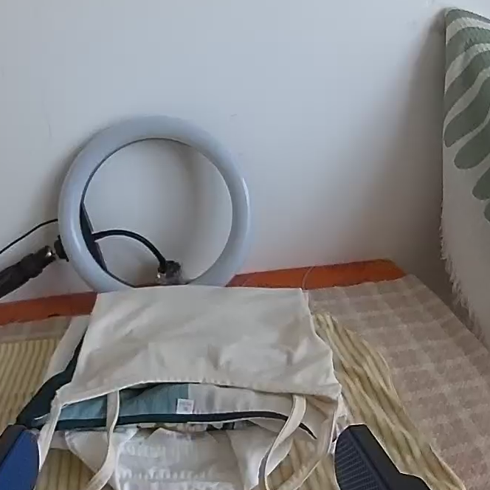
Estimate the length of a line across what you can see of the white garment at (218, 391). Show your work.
Real span ~ 25.9 cm
Edge pixels: (52, 401), (340, 385)
Span in pixels = sqrt((340 - 52)**2 + (401 - 385)**2) = 288 px
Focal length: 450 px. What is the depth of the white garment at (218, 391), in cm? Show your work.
Distance from the camera = focal length * real span / span in pixels = 450 * 25.9 / 288 = 40.5 cm
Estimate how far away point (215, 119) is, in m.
0.58
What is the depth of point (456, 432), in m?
0.38
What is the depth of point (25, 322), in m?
0.61
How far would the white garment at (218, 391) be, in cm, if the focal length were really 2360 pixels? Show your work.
Distance from the camera = focal length * real span / span in pixels = 2360 * 25.9 / 288 = 212.2 cm
